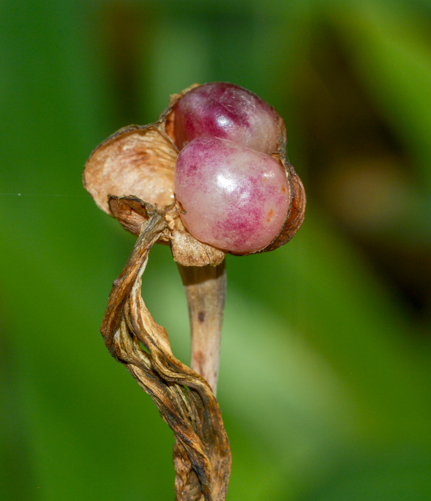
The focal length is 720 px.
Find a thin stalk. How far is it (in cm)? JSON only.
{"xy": [205, 316], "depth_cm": 6.1}
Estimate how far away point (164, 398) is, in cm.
5.6
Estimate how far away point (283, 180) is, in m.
0.055
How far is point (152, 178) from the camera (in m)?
0.063
